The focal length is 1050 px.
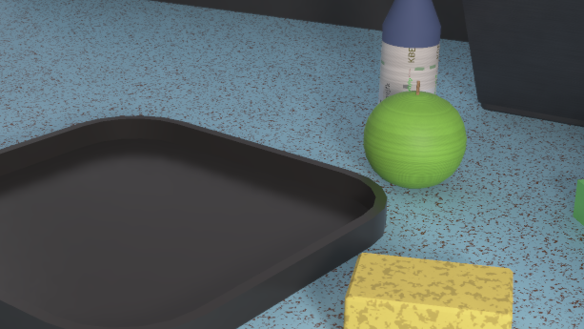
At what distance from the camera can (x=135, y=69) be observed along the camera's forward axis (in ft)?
3.458

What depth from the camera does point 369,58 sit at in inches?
43.64

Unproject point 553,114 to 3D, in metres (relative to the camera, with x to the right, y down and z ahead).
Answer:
(0.231, -0.044, 0.923)

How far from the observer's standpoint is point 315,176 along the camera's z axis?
0.768m

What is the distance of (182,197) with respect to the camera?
29.40 inches

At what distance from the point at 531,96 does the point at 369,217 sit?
0.301m

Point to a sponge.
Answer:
(429, 311)

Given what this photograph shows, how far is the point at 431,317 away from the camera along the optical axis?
0.546 m

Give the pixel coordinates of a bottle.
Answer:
[410, 38]

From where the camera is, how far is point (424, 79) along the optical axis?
863mm

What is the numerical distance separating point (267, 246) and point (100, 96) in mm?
353

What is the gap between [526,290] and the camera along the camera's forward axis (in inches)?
24.99

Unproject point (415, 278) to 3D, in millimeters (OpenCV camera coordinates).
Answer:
(68, 62, 573)

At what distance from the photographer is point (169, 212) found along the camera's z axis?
0.723m

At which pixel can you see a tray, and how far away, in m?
(130,236), 0.685 m
